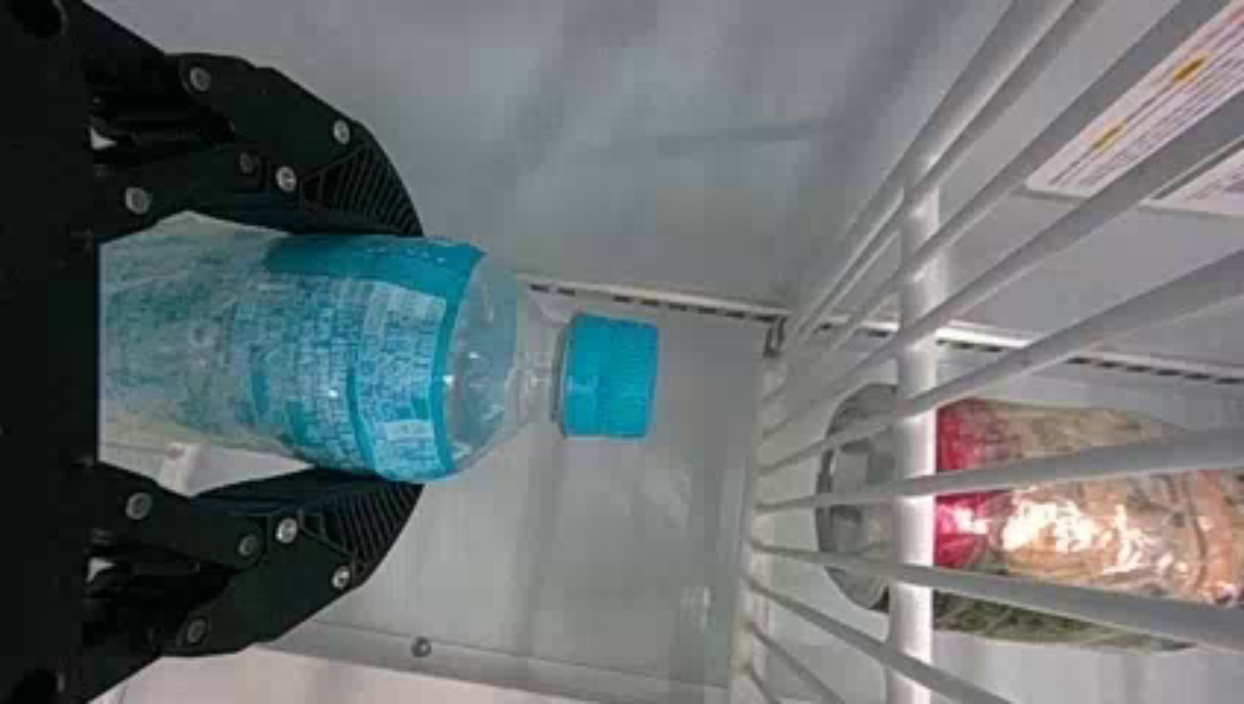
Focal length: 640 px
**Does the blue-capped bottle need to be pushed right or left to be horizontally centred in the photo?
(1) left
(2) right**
2

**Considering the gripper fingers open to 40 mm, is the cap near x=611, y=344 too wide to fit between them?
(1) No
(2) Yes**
1

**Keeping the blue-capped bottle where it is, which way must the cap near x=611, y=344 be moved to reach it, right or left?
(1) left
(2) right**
1

